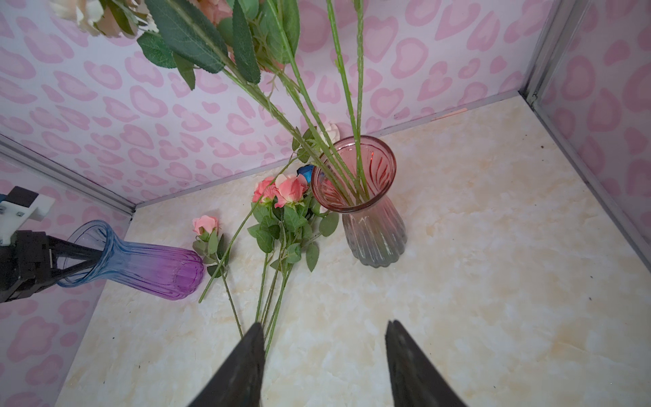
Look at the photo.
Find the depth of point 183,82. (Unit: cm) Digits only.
47.1
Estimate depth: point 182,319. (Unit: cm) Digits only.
50.3
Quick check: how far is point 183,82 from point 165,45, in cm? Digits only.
34.2
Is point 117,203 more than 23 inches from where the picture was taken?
Yes.
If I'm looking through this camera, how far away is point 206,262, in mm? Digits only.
547
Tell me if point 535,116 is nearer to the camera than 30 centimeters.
No.
